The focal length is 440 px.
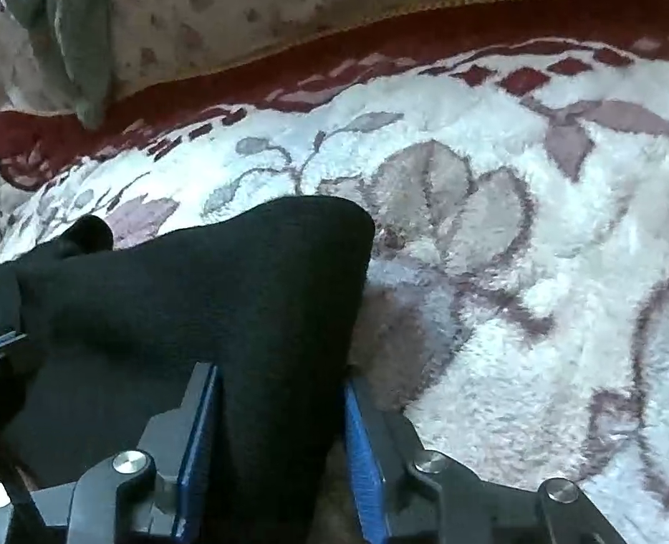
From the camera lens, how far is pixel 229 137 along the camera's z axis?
0.984 ft

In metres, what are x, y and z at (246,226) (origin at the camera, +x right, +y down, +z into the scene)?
(-0.028, -0.014, 0.136)

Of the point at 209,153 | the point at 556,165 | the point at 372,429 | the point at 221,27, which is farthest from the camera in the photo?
the point at 221,27

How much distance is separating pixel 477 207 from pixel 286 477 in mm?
116

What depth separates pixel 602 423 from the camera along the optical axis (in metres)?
0.099

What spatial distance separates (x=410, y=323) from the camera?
0.143m

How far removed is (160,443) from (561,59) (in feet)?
0.831

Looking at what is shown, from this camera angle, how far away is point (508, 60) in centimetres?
22.0

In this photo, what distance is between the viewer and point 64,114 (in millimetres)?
553

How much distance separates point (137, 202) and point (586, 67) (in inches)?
11.95

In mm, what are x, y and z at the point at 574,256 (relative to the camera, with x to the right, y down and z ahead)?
(79, -5, 130)

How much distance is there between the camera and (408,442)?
0.291 ft

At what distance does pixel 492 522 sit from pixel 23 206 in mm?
675

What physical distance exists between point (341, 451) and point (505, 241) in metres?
0.088

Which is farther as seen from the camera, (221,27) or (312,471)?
(221,27)

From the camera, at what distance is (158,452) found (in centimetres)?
7.9

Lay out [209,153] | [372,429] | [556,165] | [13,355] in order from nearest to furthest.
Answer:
[372,429] → [556,165] → [13,355] → [209,153]

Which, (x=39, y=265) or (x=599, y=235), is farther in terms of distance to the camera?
(x=39, y=265)

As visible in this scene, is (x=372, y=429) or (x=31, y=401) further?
(x=31, y=401)

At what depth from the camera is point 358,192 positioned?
188 mm

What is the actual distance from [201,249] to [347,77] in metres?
0.193

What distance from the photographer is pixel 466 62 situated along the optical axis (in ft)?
0.771

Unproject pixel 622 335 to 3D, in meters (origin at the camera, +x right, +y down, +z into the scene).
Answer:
(0.086, 0.018, 0.109)
